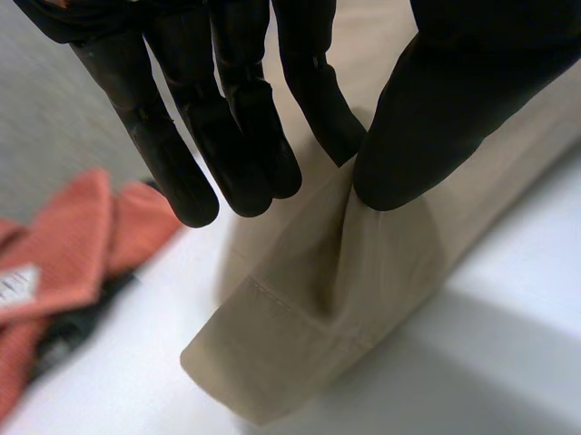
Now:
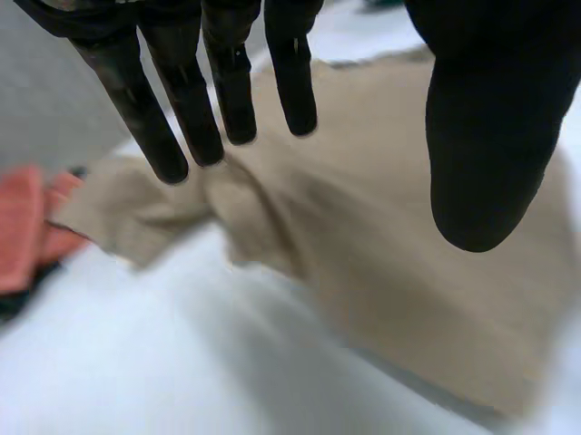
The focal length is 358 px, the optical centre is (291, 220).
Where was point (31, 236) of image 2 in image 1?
[99, 240]
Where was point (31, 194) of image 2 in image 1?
[99, 197]
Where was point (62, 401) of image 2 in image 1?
out of view
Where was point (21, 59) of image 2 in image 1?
[89, 77]
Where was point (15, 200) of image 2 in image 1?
[83, 206]
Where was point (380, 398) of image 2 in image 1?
out of view
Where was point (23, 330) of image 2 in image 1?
[91, 356]
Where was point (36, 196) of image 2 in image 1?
[104, 198]
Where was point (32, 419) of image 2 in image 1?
out of view
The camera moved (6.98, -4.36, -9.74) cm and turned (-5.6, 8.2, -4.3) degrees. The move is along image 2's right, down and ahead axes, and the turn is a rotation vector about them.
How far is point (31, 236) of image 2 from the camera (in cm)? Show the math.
Same point in image 1: (99, 240)
Lens distortion: small
Without the rotation = (99, 240) rotated by (5.6, -8.2, 4.3) degrees = (27, 187)
Parallax in y = 187 − 236 = -49 px
Pixels from centre = 187 − 220 = -33 px
Depth = (focal length × move down − pixels from centre × move ahead) ÷ parallax = (358 × (-4.36) − (-33) × (-9.74)) ÷ (-49) = (-1560.88 − 321.42) ÷ (-49) = -1882.3 ÷ (-49) = 38.4 cm
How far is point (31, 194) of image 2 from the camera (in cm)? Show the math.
Same point in image 1: (99, 197)
Lens distortion: small
Without the rotation = (99, 197) rotated by (5.6, -8.2, 4.3) degrees = (28, 140)
Parallax in y = 140 − 194 = -54 px
Pixels from centre = 140 − 220 = -80 px
Depth = (focal length × move down − pixels from centre × move ahead) ÷ parallax = (358 × (-4.36) − (-80) × (-9.74)) ÷ (-54) = (-1560.88 − 779.2) ÷ (-54) = -2340.08 ÷ (-54) = 43.3 cm
